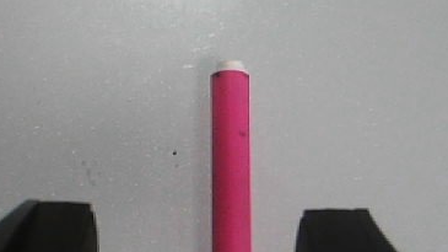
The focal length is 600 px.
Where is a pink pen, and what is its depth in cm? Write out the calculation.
Position in the image: (231, 204)
Edge pixels: (212, 245), (250, 245)
Apparent size = 250 - 212 = 38 px
Real size ≈ 1.5 cm
Depth = focal length × real size / apparent size = 600 × 1.5 / 38 = 23.7 cm
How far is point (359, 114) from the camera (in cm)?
25.2
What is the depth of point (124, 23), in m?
0.263
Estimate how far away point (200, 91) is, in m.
0.256
